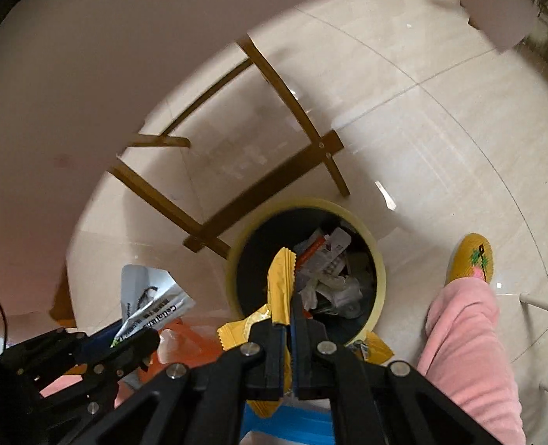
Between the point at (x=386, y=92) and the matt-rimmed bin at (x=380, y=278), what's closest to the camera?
It looks like the matt-rimmed bin at (x=380, y=278) is nearer.

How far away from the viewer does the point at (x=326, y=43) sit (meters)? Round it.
Estimated at 0.66 meters.

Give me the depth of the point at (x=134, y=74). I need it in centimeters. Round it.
It's 8 centimeters away.

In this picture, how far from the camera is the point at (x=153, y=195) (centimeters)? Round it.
The camera is 45 centimeters from the point at (x=153, y=195).

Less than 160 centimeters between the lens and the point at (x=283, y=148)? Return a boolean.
true

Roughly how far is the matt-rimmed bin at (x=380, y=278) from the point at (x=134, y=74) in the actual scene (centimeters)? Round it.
It's about 30 centimeters.

